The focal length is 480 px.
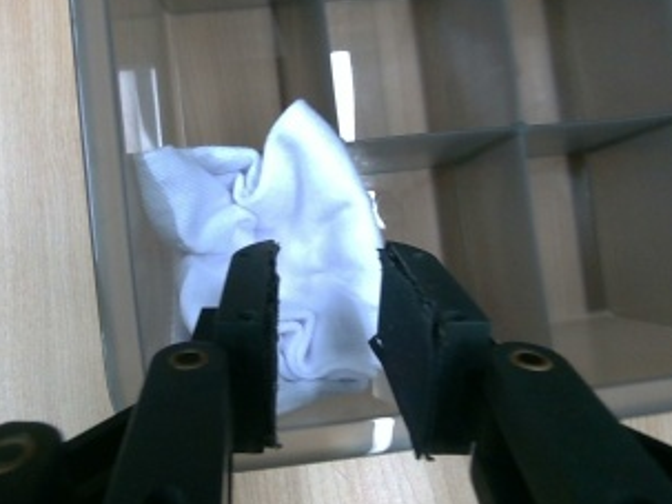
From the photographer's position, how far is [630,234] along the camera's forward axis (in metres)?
0.199

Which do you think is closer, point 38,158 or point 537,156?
point 38,158

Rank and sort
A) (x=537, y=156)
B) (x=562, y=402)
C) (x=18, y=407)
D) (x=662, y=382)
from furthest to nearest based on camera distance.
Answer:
(x=537, y=156), (x=18, y=407), (x=662, y=382), (x=562, y=402)

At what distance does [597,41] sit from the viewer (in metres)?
0.206

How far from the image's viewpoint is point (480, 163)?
0.611ft

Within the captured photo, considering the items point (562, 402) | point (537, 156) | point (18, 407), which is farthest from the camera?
point (537, 156)

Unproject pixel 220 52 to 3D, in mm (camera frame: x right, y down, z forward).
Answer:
(-48, -83, 195)

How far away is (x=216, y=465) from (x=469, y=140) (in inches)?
5.64

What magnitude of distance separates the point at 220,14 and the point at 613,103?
162mm

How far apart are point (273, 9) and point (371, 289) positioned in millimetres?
136

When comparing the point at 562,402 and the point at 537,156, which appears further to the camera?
the point at 537,156

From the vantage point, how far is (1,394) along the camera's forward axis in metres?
0.174

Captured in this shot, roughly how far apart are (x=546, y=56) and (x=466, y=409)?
19.2 cm

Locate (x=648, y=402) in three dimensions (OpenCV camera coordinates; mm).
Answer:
(78, 38, 129)

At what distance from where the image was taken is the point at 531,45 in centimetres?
21.9

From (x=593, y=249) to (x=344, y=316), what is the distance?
0.458 ft

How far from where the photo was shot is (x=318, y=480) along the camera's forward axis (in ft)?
0.636

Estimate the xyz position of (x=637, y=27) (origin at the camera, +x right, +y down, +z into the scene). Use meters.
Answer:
(0.109, -0.082, 0.186)

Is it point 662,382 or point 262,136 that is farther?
point 262,136

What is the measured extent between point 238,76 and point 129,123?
0.290ft

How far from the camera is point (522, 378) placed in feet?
0.225

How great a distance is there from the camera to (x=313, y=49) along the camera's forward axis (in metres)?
0.195

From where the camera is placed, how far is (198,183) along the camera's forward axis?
0.131m
